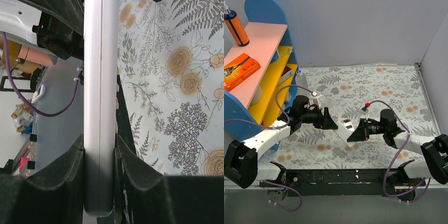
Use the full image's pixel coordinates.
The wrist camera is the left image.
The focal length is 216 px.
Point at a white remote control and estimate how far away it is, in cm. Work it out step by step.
Position in the image: (101, 59)
Opposite edges: (84, 95), (116, 96)
Apparent span = sqrt((116 - 84)**2 + (96 - 95)**2) = 32 px
True span ~ 1.6 cm
Depth = focal length * true span / apparent span = 216 * 1.6 / 32 = 10.8 cm
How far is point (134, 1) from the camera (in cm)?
42.0
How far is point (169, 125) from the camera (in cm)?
27.0
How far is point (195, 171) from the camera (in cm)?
22.5
